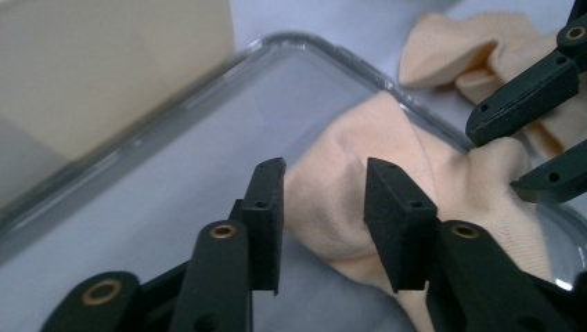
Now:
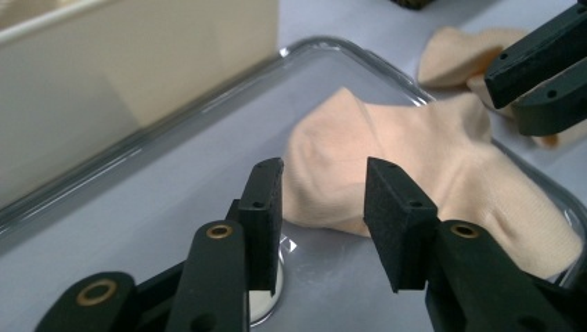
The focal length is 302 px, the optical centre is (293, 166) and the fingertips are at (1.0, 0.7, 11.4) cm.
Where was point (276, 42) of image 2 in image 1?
[232, 43]
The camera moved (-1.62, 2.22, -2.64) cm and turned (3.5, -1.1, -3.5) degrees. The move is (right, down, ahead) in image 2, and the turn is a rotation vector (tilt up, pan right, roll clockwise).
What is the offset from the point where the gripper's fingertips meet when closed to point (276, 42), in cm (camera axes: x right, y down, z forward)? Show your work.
Match in image 1: (232, 43)
Lens distortion: small
With the camera's turn undone = (232, 43) rotated by (-3.5, 1.1, 3.5) degrees = (246, 61)
Parallax in x = 246 − 276 = -30 px
Pixels from centre = 246 − 293 = -47 px
Depth = (focal length × move right − pixels from centre × move ahead) ÷ parallax = (302 × (-1.62) − (-47) × (-2.64)) ÷ (-30) = (-489.24 − 124.08) ÷ (-30) = -613.32 ÷ (-30) = 20.4 cm
Right of the camera = (x − centre x) × depth ÷ focal length = (276 − 293) × 20.4 ÷ 302 = -1.1 cm
Down from the camera = (y − centre y) × depth ÷ focal length = (42 − 166) × 20.4 ÷ 302 = -8.4 cm
Offset = (right, down, depth) − fingertips = (-1.1, -8.4, 20.4) − (1.0, 0.7, 11.4) = (-2.1, -9.1, 9.0) cm
Would closing now pinch that exact spot? no
